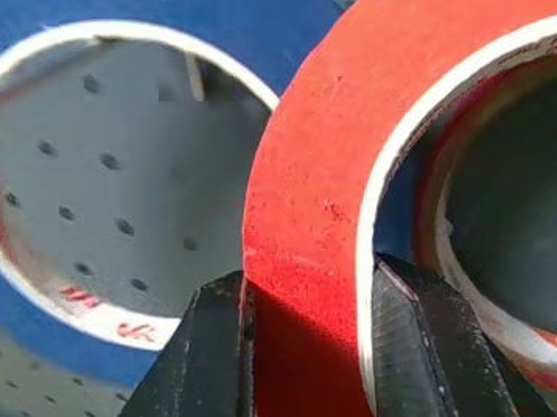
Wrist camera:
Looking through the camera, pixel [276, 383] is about 88 mm away.
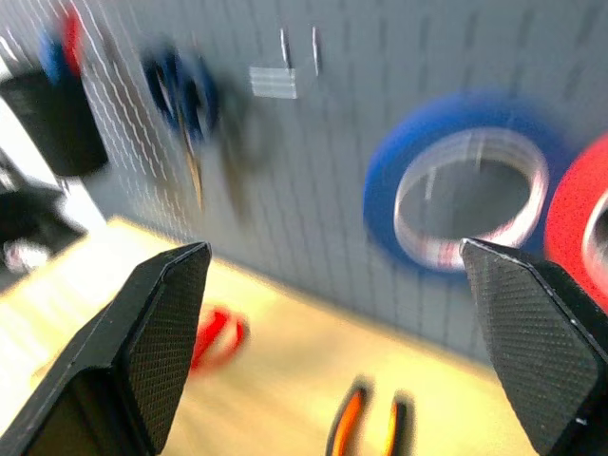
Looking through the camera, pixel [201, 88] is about 309 mm away.
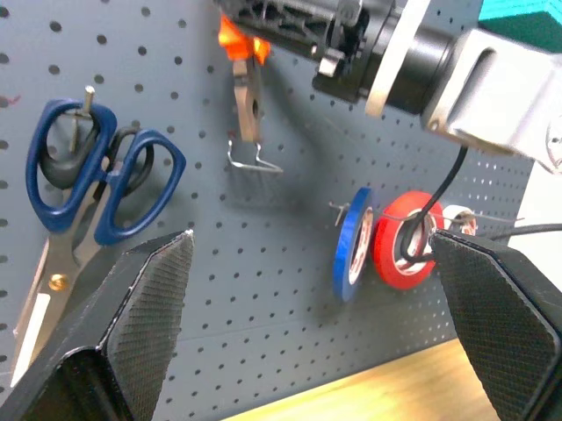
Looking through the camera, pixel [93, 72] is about 224 mm away.
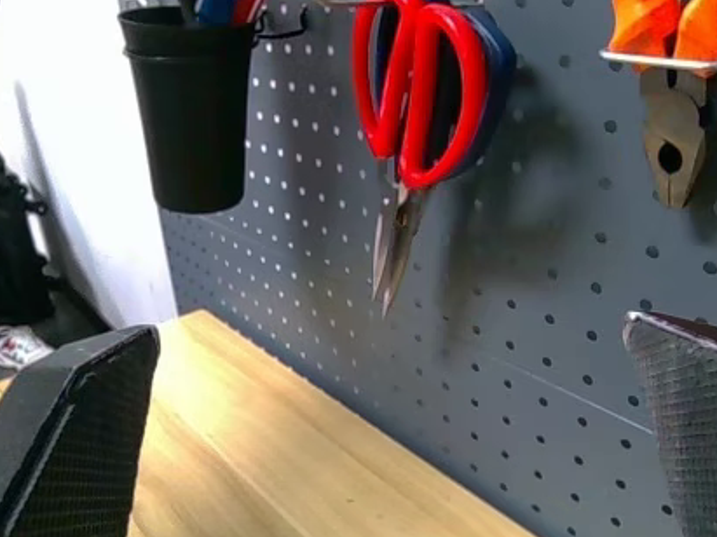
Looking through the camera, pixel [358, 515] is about 430 mm away.
